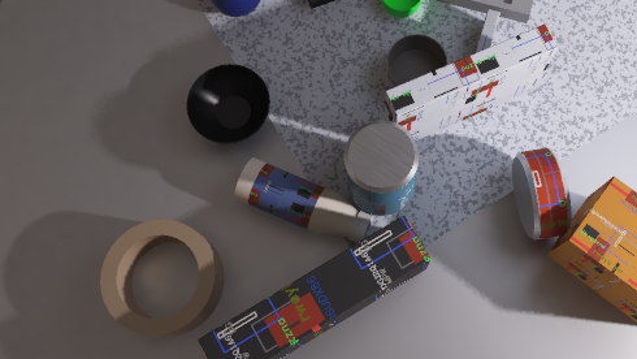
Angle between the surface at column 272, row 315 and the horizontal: 0 degrees
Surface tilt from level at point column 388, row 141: 0 degrees
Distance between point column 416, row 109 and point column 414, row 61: 0.14 metres
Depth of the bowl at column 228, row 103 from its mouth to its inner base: 0.03 metres
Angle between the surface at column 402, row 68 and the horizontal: 0 degrees
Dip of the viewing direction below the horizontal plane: 77 degrees
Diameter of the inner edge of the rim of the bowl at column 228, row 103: 0.08 metres
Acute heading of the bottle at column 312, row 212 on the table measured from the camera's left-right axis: 24 degrees
